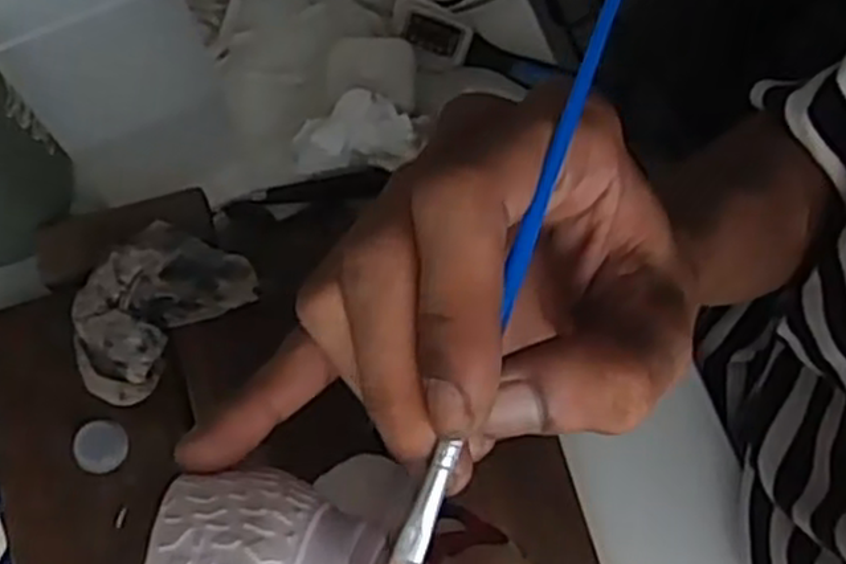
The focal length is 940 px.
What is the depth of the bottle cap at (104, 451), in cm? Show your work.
Edge pixels: (72, 447), (129, 447)
Physical span ~ 2.9 cm
Span in pixels = 129 - 72 = 57 px
Distance from the camera = focal length * physical span / span in pixels = 940 * 2.9 / 57 = 47.8 cm
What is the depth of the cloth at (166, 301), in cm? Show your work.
Edge pixels: (90, 394), (243, 256)
Physical span ~ 10.6 cm
Span in pixels = sqrt((243 - 90)**2 + (394 - 256)**2) = 206 px
Distance from the camera = focal length * physical span / span in pixels = 940 * 10.6 / 206 = 48.4 cm
